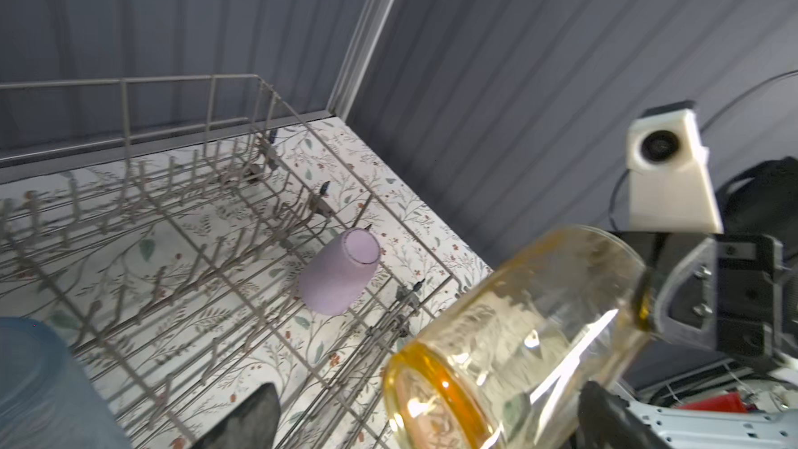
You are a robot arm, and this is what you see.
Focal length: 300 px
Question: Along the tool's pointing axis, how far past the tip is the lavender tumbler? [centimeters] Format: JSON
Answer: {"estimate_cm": 22.4}

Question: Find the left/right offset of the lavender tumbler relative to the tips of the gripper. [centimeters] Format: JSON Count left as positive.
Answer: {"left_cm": 10.5}

